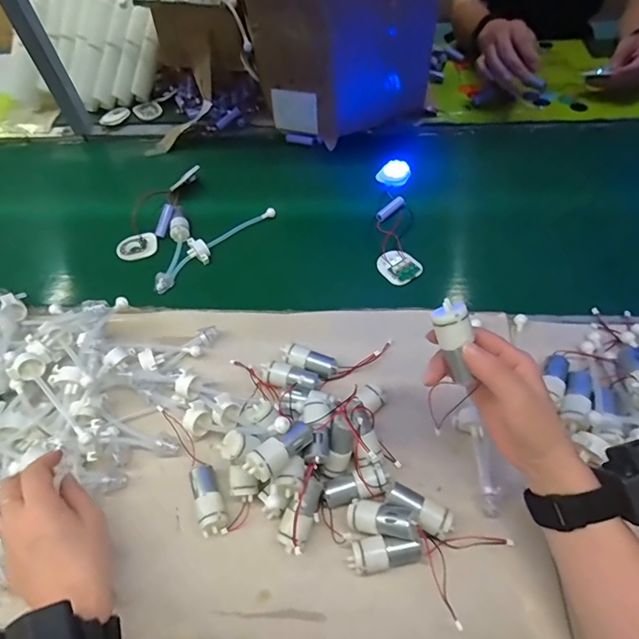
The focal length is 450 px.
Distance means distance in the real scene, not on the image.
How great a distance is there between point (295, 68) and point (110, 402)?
1.837 ft

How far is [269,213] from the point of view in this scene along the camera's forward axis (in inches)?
27.02

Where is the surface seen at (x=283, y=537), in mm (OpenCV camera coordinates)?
(-31, 192, 394)

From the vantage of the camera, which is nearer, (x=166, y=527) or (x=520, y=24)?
(x=166, y=527)

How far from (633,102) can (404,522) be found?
2.737 ft

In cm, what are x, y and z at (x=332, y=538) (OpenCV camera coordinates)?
(1.2, 19.9, 40.7)

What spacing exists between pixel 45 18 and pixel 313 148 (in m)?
0.587

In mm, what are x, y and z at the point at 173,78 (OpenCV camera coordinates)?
(-296, -488, 907)

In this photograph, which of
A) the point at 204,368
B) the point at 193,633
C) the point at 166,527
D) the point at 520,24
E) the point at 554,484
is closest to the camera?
the point at 554,484

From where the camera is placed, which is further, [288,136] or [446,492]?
[288,136]

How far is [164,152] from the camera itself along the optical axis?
0.820 meters

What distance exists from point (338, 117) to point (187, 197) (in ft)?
0.944

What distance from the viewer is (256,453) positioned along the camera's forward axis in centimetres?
37.7

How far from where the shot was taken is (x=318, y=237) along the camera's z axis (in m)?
0.680

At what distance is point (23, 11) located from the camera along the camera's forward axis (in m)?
0.694

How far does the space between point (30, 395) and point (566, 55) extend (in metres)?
1.145

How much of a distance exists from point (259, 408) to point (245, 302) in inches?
12.11

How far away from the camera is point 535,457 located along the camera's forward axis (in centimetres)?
33.4

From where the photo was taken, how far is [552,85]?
862 mm

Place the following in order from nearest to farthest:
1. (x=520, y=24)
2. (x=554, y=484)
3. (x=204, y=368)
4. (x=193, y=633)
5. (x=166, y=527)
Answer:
(x=554, y=484) → (x=193, y=633) → (x=166, y=527) → (x=204, y=368) → (x=520, y=24)

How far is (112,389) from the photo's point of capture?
51.8 centimetres

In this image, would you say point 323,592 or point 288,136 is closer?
point 323,592

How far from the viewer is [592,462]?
0.417 m
